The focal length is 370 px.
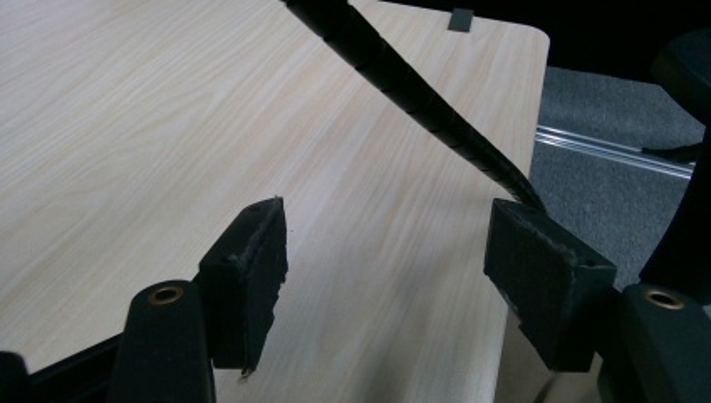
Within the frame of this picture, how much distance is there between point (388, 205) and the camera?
0.209 m

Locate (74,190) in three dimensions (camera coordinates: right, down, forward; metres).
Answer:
(-0.170, -0.007, 0.219)

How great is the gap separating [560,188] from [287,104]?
101.3 cm

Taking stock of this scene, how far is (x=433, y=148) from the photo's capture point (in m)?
0.240

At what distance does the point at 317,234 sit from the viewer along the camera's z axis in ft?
0.648

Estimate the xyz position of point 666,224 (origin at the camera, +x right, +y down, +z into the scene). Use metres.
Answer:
(0.831, 0.060, 0.964)

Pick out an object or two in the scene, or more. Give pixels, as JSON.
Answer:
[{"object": "black ribbed cable", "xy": [420, 93]}]

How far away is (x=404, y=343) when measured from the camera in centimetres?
16.0

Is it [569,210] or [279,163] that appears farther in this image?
[569,210]

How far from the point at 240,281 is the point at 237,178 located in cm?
16.5

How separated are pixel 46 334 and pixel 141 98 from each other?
182mm

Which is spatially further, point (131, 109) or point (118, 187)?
point (131, 109)

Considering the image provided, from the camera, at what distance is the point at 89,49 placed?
326mm

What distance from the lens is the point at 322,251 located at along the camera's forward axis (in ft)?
0.626

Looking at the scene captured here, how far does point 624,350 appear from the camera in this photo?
0.063 m

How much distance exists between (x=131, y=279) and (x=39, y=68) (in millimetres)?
252

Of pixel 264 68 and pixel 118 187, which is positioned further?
pixel 264 68

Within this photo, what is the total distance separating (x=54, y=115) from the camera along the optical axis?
26.6 cm
